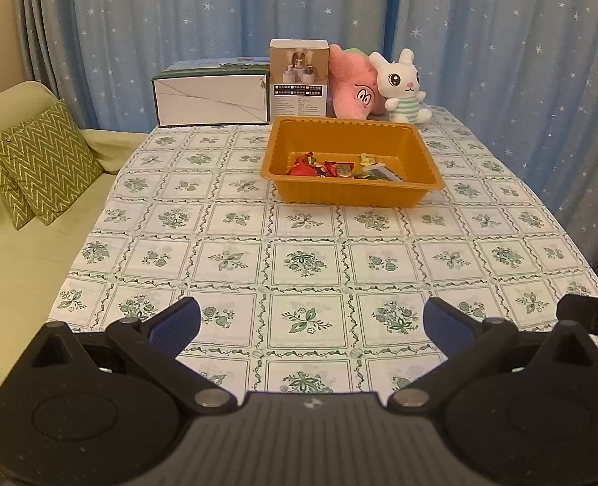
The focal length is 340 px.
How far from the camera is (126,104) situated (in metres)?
1.193

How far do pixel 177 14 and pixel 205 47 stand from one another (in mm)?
164

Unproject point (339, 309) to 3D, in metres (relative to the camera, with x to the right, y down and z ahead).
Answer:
(0.047, 0.077, 0.389)

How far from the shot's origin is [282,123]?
2.016 ft

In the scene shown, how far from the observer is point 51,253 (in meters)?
0.889

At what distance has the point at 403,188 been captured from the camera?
0.474m

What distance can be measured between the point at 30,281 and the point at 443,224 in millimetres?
1108

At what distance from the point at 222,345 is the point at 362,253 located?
22.1 cm

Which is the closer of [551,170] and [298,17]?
[298,17]

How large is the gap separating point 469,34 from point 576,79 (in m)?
0.419

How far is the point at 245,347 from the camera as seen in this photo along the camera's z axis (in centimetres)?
34.9

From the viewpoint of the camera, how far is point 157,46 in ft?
3.268

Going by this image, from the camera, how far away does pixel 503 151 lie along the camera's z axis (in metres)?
0.983

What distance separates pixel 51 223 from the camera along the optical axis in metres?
0.991

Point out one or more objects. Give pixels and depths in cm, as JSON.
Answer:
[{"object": "white rabbit plush", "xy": [403, 87], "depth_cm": 69.2}, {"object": "zigzag cushion", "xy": [41, 167], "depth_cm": 95.6}, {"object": "white box", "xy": [212, 100], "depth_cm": 71.6}, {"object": "orange tray", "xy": [353, 195], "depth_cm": 50.8}, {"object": "small product box", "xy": [299, 85], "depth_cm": 71.8}, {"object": "pink plush", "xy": [353, 87], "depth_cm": 73.1}]

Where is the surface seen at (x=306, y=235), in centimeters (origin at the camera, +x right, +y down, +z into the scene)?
(1.1, -1.1, 48.4)

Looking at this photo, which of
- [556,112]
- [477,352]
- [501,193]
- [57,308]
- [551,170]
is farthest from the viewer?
[551,170]

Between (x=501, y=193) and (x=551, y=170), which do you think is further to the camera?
(x=551, y=170)
